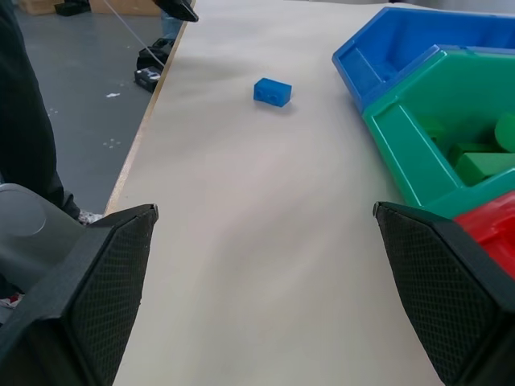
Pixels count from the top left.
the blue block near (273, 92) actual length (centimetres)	4
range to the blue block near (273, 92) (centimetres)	29
